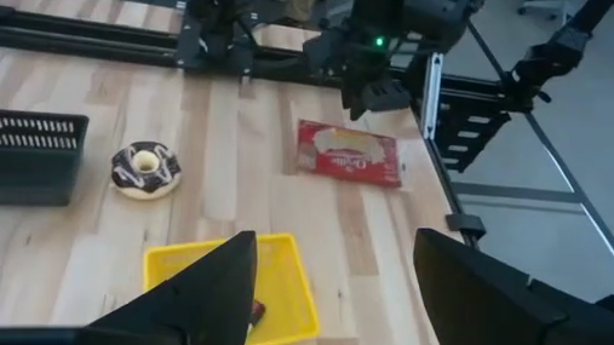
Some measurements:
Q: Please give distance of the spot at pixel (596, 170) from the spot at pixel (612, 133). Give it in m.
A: around 0.534 m
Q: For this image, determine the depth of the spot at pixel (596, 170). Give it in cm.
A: around 227.3 cm
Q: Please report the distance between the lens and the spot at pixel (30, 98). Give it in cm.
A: around 54.6 cm
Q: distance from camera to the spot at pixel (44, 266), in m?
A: around 0.403 m
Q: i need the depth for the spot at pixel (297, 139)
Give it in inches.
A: around 24.2 in
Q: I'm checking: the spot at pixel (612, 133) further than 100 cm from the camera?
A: yes
